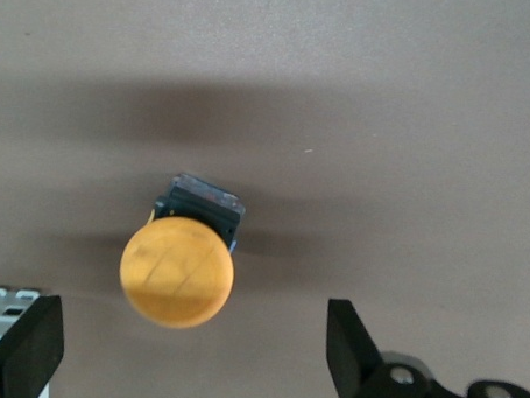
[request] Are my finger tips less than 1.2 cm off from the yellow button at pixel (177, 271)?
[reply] no
